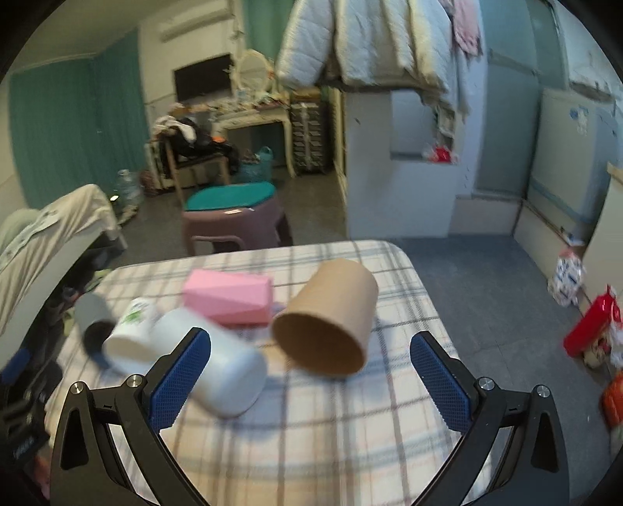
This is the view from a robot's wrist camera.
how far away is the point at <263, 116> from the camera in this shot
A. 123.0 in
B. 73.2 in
B
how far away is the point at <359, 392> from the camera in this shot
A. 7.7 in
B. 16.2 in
A
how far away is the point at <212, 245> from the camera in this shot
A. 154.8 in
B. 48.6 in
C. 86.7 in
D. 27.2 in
D
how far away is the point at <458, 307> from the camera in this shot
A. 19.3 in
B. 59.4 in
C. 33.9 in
C
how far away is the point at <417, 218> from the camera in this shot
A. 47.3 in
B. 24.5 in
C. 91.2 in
A
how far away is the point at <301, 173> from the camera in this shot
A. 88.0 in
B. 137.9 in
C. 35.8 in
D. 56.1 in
A
